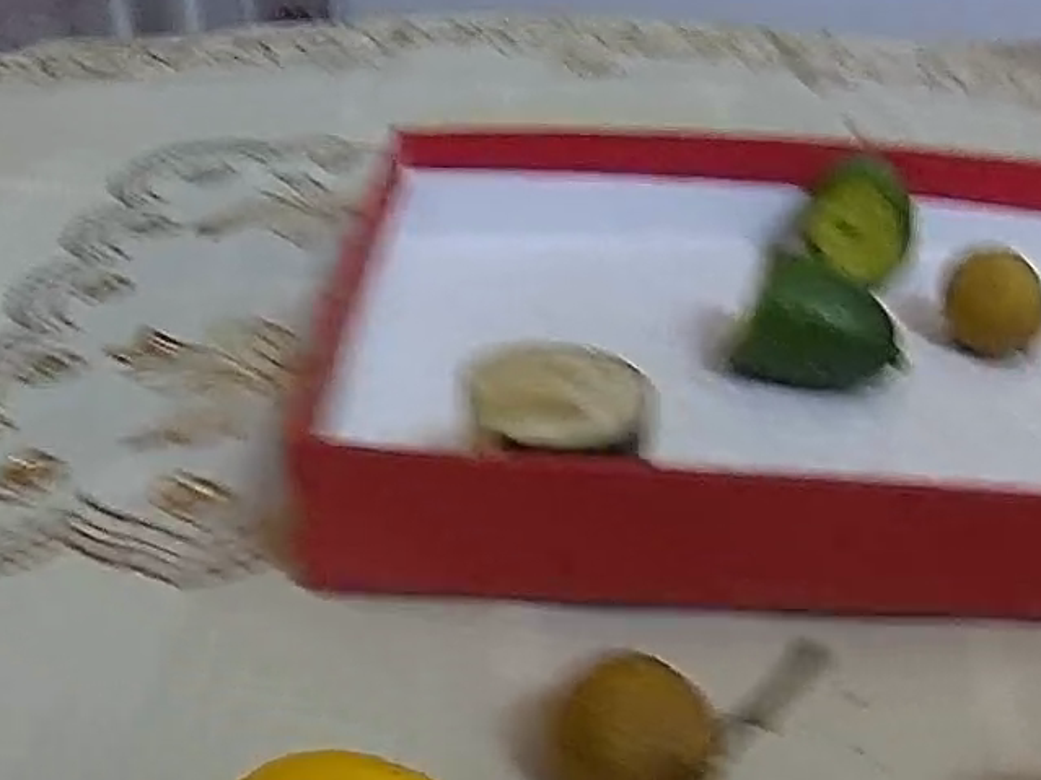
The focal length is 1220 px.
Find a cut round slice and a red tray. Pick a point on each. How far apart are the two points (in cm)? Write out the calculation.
Cut round slice: pixel (557, 404), depth: about 22.0 cm
Red tray: pixel (921, 534), depth: about 20.3 cm
Gap in the image plane: about 6.9 cm
Depth gap = 22.0 - 20.3 = 1.7 cm
Total distance = sqrt(gap in the image plane^2 + depth gap^2) = sqrt(6.9^2 + 1.7^2) = 7.1 cm
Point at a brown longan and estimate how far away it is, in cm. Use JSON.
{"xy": [636, 738], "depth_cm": 17.3}
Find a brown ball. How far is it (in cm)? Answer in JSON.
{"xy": [997, 303], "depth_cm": 28.2}
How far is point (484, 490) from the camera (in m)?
0.213
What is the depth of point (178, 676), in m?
0.221
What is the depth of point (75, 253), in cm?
38.9
